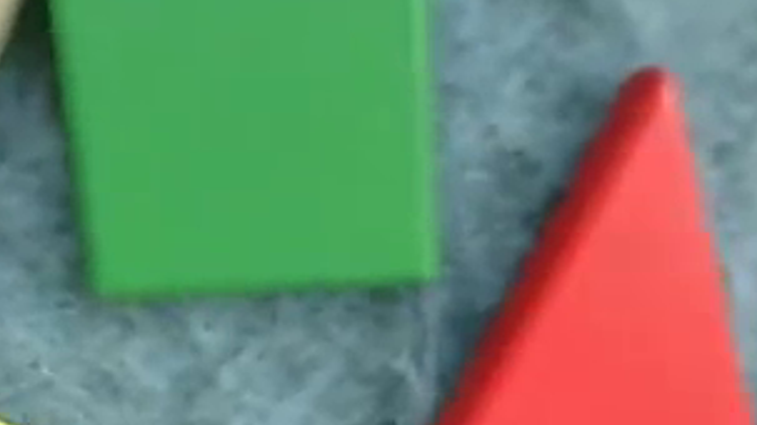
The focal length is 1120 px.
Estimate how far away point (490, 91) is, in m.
0.12
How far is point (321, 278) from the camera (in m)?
0.11
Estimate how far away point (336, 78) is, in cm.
10.6
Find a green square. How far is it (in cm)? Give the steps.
Position in the image: (246, 71)
Opposite edges: (66, 118), (430, 99)
Apparent size = √((430 − 66)² + (118 − 99)²) = 364 px
Actual size ≈ 3.5 cm
Distance = focal length × actual size ÷ apparent size = 1120 × 3.5 ÷ 364 = 10.8 cm
